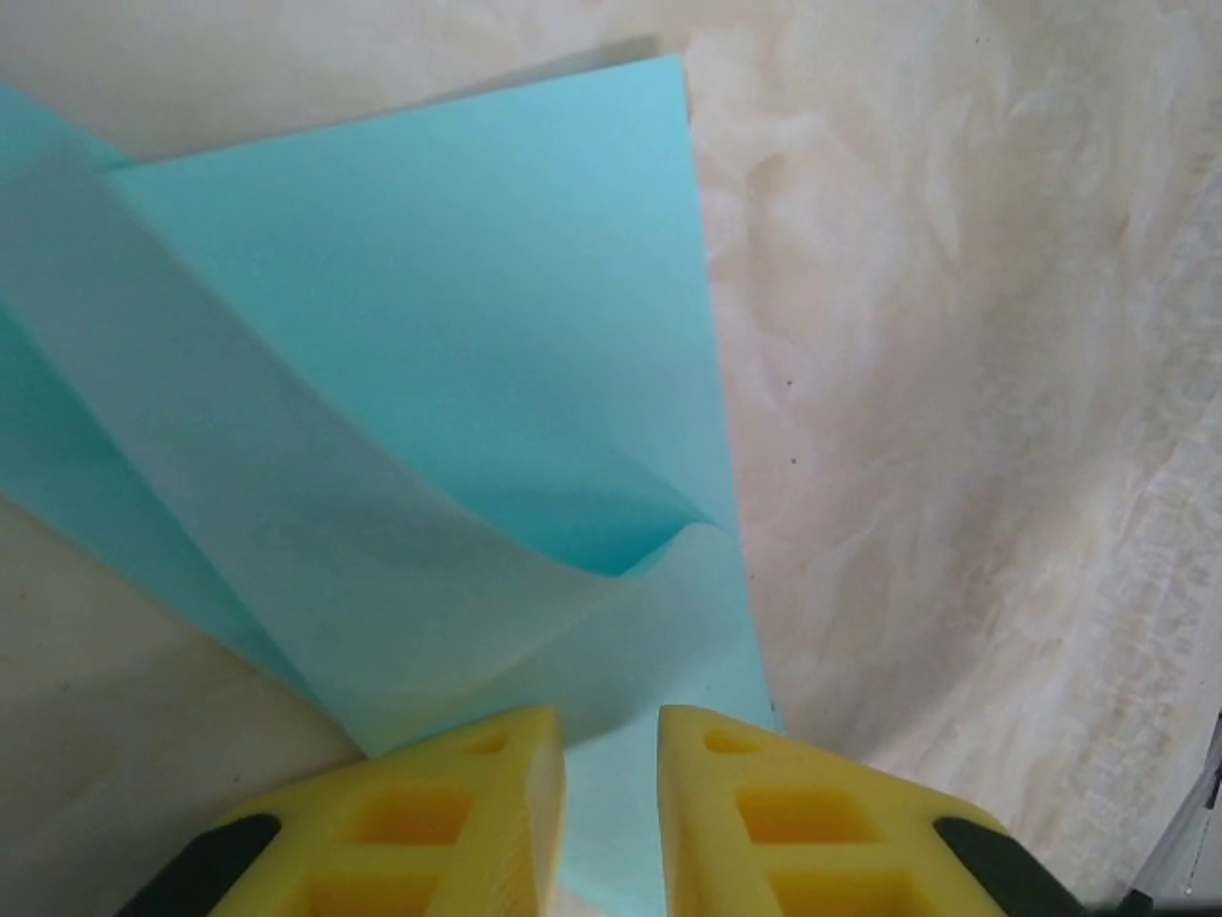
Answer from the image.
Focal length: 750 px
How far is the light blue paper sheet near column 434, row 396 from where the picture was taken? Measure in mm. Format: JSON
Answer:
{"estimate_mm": 70}
